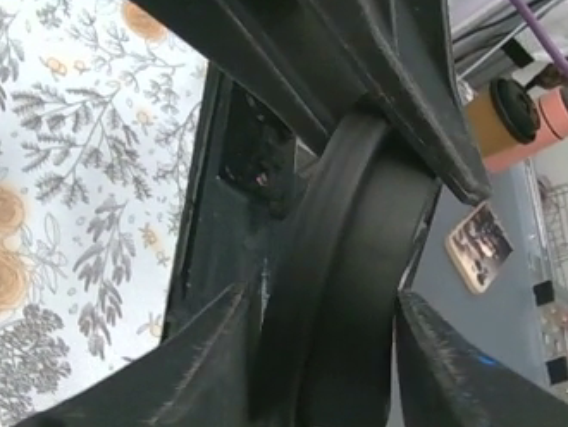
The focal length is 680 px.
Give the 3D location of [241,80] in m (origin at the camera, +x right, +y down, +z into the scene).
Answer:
(-0.009, -0.028, 0.141)

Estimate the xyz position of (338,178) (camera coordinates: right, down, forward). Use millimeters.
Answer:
(10, -7, 125)

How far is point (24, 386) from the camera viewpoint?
35.4cm

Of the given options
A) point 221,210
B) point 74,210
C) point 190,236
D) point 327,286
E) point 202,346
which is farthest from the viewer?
point 221,210

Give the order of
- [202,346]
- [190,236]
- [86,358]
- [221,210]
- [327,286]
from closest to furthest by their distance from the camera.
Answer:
1. [202,346]
2. [327,286]
3. [86,358]
4. [190,236]
5. [221,210]

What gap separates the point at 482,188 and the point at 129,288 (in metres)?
0.320

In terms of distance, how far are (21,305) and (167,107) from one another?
0.204 meters

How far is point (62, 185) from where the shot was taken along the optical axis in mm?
425

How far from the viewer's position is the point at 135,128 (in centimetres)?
48.7

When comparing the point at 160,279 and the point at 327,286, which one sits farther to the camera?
the point at 160,279

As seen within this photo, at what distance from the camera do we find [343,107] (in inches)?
5.66

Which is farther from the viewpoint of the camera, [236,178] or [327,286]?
[236,178]

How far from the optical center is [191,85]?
550mm

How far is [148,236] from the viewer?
17.83 inches

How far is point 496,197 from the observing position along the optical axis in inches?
35.04

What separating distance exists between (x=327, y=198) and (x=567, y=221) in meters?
2.691

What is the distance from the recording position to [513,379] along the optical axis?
9.0 centimetres

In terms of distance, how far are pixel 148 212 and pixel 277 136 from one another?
167 mm

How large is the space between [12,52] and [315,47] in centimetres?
35.4

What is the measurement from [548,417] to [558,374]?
78.2cm

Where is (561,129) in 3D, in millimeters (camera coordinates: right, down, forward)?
(352, -106, 832)

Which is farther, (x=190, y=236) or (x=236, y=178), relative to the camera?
(x=236, y=178)

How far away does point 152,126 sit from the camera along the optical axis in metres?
0.499
